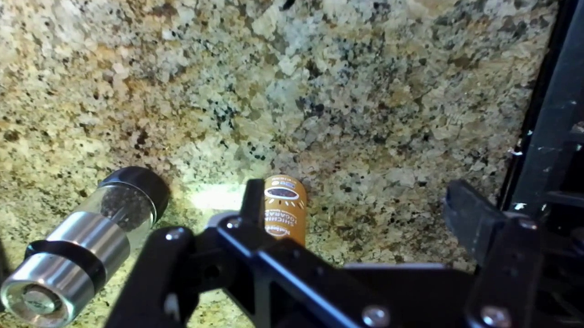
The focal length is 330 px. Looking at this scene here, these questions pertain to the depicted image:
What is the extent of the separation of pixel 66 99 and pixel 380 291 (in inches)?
12.68

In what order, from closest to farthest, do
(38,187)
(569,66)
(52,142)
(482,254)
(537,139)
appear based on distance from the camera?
(482,254)
(569,66)
(537,139)
(52,142)
(38,187)

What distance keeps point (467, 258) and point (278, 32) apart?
0.972ft

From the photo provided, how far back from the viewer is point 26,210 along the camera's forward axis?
354 millimetres

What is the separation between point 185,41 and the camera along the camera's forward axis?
0.27 m

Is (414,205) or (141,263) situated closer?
(141,263)

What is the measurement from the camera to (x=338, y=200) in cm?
33.0

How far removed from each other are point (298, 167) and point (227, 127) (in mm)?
75

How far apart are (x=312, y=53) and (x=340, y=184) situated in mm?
125

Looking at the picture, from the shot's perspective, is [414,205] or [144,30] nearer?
[144,30]

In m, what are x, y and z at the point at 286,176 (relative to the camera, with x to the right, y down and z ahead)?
(-0.007, 0.011, 0.320)

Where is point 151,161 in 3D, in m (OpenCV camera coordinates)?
(-0.137, -0.004, 0.321)

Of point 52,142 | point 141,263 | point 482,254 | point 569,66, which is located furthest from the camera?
point 52,142

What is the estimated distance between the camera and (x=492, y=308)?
7.1 centimetres

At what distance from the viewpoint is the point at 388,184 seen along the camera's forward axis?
319 mm

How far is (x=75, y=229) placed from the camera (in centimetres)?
23.5

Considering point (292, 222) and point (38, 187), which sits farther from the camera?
point (38, 187)

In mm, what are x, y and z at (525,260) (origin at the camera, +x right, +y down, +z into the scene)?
(63, 26, 91)

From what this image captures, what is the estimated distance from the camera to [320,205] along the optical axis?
334mm

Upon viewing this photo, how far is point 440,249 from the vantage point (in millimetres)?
349

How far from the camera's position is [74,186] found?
338mm

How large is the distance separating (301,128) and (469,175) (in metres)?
0.16

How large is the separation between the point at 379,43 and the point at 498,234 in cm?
19.0
